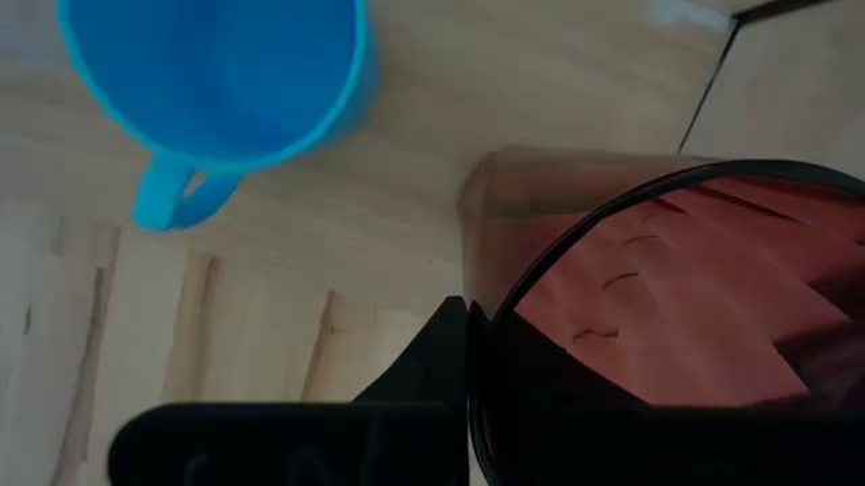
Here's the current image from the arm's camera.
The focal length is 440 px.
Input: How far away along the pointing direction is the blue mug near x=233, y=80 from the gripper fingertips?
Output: About 12.5 centimetres along the axis.
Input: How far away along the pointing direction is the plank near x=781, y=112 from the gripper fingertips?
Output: About 19.8 centimetres along the axis.
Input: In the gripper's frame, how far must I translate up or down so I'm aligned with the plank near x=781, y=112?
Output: The TCP, moving up or down in gripper coordinates to center on the plank near x=781, y=112, needs to go 4.2 centimetres up.
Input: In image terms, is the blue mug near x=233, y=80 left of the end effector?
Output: Yes.
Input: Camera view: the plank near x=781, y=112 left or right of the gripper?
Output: Confirmed: right.
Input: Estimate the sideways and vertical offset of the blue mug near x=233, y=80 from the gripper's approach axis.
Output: It's 10.7 centimetres to the left and 6.0 centimetres up.
